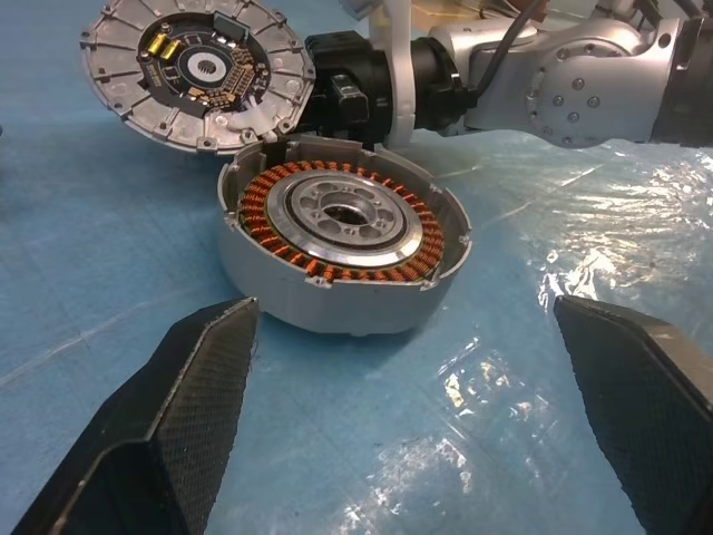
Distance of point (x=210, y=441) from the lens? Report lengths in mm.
73 mm.

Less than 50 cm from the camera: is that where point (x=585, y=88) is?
Yep.

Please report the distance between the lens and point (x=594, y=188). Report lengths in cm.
30.4 cm.

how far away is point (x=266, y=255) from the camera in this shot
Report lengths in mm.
128 mm.

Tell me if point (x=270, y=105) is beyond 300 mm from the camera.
Nope.

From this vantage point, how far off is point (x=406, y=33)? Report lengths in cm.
20.2 cm.

